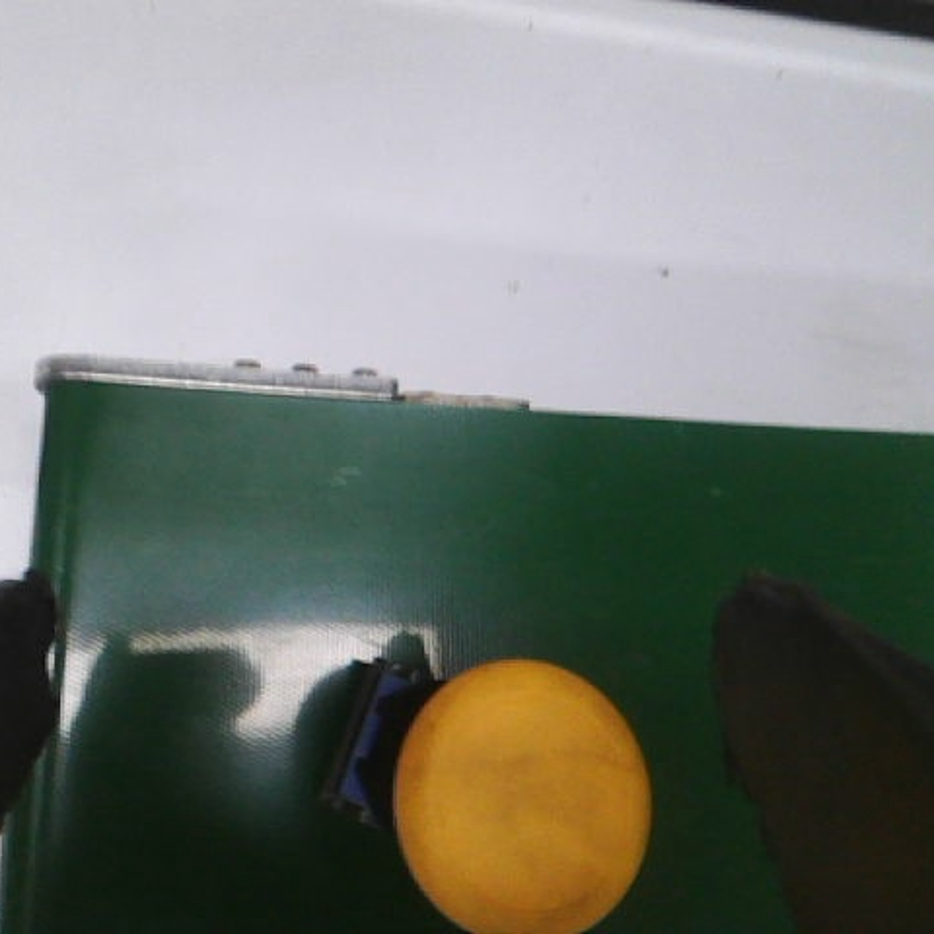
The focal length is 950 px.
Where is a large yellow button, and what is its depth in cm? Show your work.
Position in the image: (520, 792)
Opposite edges: (395, 796), (650, 796)
Size in pixels = 650 − 395 = 255 px
Real size ≈ 4.0 cm
Depth = focal length × real size / size in pixels = 950 × 4.0 / 255 = 14.9 cm
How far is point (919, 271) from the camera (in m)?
0.345
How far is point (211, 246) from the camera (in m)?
0.295
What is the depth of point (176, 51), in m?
0.308
